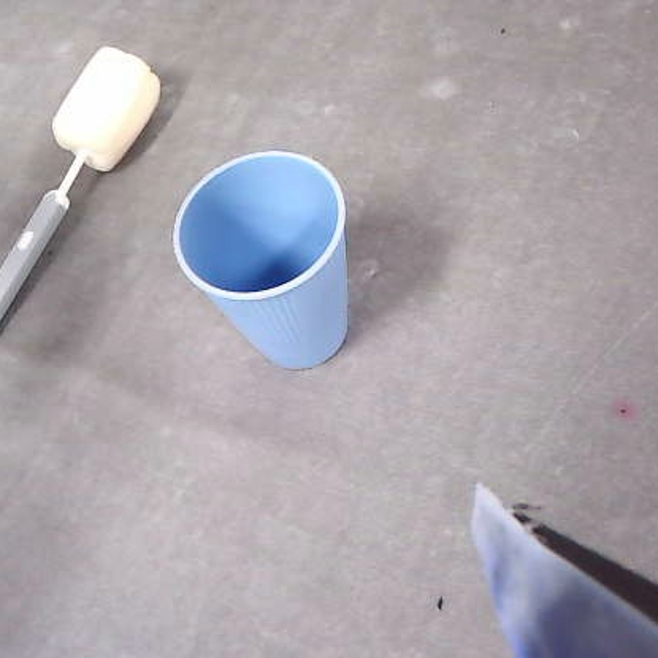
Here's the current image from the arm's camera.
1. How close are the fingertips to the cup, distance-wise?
Around 28.6 cm
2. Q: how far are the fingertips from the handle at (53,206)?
Around 42.4 cm
